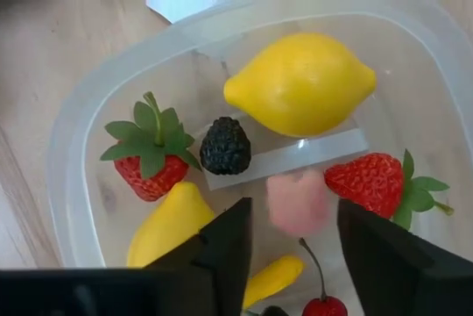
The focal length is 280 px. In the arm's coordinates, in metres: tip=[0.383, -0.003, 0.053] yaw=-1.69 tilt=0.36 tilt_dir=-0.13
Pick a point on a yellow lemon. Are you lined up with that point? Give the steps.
Yellow lemon: at (300, 88)
Going straight down, the gripper lands at: (285, 190)
Offset right in the image ≈ 0.002 m
Offset up in the image ≈ 0.050 m
Image right, in the arm's axes = (cos(yaw), sin(yaw)) = (cos(-1.69), sin(-1.69)) = (-0.119, -0.993)
Image up, in the arm's axes = (-sin(yaw), cos(yaw)) = (0.993, -0.119)
Move = offset right * image right + offset up * image up = 0.002 * (-0.119, -0.993) + 0.050 * (0.993, -0.119) = (0.049, -0.008) m
Target = tip + move = (0.383, -0.003) + (0.049, -0.008) = (0.432, -0.011) m
Distance to move = sqrt(0.049^2 + (-0.008)^2) = 0.050 m
Lined up (within 0.02 m)? 0.050 >= 0.02, so no
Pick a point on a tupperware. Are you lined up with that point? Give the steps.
Tupperware: at (428, 113)
Going straight down, the gripper lands at: (285, 190)
Offset right in the image ≈ 0.096 m
Offset up in the image ≈ 0.051 m
Image right, in the arm's axes = (cos(yaw), sin(yaw)) = (cos(-1.69), sin(-1.69)) = (-0.119, -0.993)
Image up, in the arm's axes = (-sin(yaw), cos(yaw)) = (0.993, -0.119)
Move = offset right * image right + offset up * image up = 0.096 * (-0.119, -0.993) + 0.051 * (0.993, -0.119) = (0.039, -0.101) m
Target = tip + move = (0.383, -0.003) + (0.039, -0.101) = (0.422, -0.104) m
Distance to move = sqrt(0.039^2 + (-0.101)^2) = 0.108 m
Lined up (within 0.02 m)? 0.108 >= 0.02, so no
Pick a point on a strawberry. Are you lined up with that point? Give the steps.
Strawberry: at (151, 157)
Going straight down, the gripper lands at: (285, 190)
Offset right in the image ≈ -0.068 m
Offset up in the image ≈ 0.021 m
Image right, in the arm's axes = (cos(yaw), sin(yaw)) = (cos(-1.69), sin(-1.69)) = (-0.119, -0.993)
Image up, in the arm's axes = (-sin(yaw), cos(yaw)) = (0.993, -0.119)
Move = offset right * image right + offset up * image up = -0.068 * (-0.119, -0.993) + 0.021 * (0.993, -0.119) = (0.029, 0.065) m
Target = tip + move = (0.383, -0.003) + (0.029, 0.065) = (0.412, 0.062) m
Distance to move = sqrt(0.029^2 + 0.065^2) = 0.071 m
Lined up (within 0.02 m)? 0.071 >= 0.02, so no
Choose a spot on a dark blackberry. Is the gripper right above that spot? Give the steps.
Dark blackberry: at (226, 144)
Going straight down, the gripper lands at: (285, 190)
Offset right in the image ≈ -0.030 m
Offset up in the image ≈ 0.027 m
Image right, in the arm's axes = (cos(yaw), sin(yaw)) = (cos(-1.69), sin(-1.69)) = (-0.119, -0.993)
Image up, in the arm's axes = (-sin(yaw), cos(yaw)) = (0.993, -0.119)
Move = offset right * image right + offset up * image up = -0.030 * (-0.119, -0.993) + 0.027 * (0.993, -0.119) = (0.030, 0.027) m
Target = tip + move = (0.383, -0.003) + (0.030, 0.027) = (0.413, 0.024) m
Distance to move = sqrt(0.030^2 + 0.027^2) = 0.040 m
Lined up (within 0.02 m)? 0.040 >= 0.02, so no
